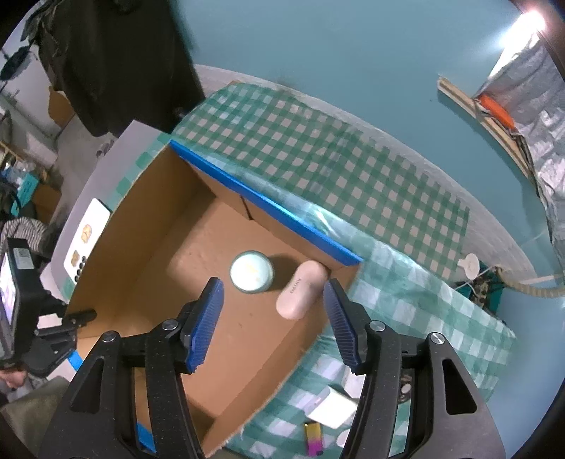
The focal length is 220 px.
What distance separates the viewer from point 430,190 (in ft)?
2.048

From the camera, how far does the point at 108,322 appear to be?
238mm

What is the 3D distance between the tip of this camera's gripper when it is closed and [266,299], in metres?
0.139

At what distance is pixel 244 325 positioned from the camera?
250 mm

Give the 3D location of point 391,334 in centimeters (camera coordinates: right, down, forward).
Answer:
(4.5, 4.0, 6.6)

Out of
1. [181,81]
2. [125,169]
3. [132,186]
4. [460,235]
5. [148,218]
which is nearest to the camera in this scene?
[132,186]

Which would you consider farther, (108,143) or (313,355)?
(108,143)

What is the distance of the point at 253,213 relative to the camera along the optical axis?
24.7 cm

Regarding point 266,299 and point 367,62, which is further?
point 367,62

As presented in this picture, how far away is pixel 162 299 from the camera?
0.261m

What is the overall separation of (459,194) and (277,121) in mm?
750

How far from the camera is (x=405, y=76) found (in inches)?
15.82

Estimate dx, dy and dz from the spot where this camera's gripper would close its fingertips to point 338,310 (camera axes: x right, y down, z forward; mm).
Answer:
(28, 0, -40)

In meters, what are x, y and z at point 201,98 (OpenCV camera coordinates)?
(-0.403, -0.728, 1.014)

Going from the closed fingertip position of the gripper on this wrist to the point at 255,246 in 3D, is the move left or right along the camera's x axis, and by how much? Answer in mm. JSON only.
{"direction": "left", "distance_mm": 24}

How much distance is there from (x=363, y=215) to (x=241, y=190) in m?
0.532

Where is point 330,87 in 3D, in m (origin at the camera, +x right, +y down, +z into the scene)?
(0.195, -0.479, 0.609)

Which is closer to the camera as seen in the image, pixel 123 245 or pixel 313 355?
pixel 123 245

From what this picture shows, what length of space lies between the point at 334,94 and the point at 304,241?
2.182 feet

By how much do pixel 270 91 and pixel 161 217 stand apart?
29.26 inches

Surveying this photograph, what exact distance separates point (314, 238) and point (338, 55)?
61.9 cm

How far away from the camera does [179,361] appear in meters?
0.060

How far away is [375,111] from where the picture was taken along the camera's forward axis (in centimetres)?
58.8

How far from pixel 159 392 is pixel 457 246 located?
86.2cm

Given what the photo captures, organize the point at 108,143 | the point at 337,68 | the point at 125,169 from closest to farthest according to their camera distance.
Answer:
the point at 125,169 < the point at 337,68 < the point at 108,143

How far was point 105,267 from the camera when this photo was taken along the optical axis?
7.76 inches

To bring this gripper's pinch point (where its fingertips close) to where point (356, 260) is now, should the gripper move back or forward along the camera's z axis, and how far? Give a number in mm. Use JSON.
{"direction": "forward", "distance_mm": 28}
